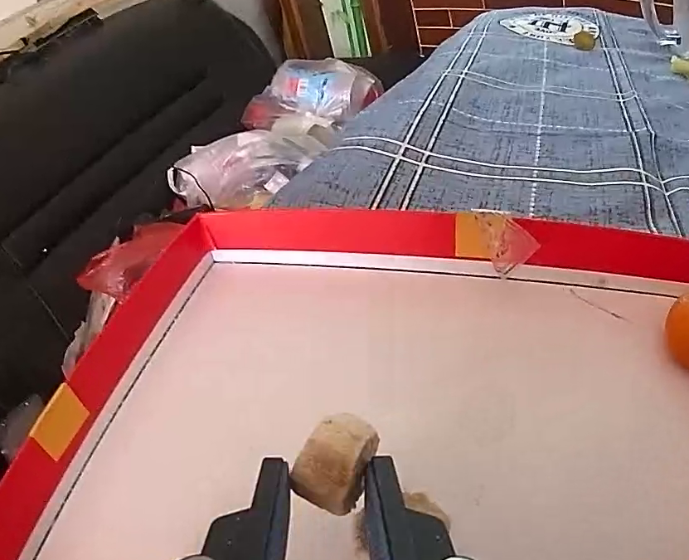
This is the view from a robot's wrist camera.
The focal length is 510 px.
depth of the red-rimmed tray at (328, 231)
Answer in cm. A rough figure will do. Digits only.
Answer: 23
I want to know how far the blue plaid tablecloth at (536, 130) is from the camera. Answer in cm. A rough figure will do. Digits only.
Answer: 34
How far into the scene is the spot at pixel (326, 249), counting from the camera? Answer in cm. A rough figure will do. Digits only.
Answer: 24
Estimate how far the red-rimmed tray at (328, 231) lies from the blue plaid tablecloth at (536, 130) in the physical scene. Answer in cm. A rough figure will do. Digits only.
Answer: 20
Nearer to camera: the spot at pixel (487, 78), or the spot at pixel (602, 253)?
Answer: spot at pixel (602, 253)
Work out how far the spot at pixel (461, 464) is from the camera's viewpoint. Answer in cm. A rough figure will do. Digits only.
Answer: 15
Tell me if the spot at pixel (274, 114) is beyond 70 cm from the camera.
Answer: yes
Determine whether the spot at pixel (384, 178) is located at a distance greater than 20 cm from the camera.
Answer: yes
